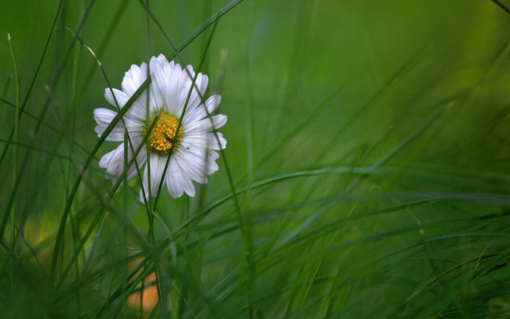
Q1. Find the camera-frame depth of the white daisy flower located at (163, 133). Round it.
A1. From where the picture was taken, the white daisy flower located at (163, 133) is about 16 cm away.

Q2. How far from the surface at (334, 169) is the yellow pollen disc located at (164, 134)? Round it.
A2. Measured point to point, the yellow pollen disc located at (164, 134) and the surface at (334, 169) are 5 cm apart.

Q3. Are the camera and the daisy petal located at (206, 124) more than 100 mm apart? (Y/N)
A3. Y.

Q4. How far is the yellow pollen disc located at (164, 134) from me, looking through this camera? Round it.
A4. Looking through the camera, the yellow pollen disc located at (164, 134) is about 16 cm away.

